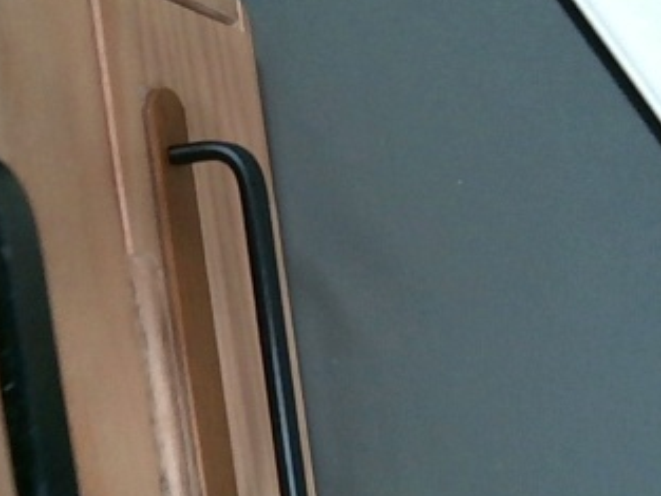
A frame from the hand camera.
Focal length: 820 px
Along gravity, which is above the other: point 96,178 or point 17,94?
point 17,94
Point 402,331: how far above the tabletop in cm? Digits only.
0.0
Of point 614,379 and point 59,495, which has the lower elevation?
point 614,379
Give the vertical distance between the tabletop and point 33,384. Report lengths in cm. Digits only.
28.4
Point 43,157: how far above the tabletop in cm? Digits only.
21.1
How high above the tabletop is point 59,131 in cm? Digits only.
20.0
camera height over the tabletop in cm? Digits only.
40.3
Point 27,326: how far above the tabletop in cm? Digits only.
28.2
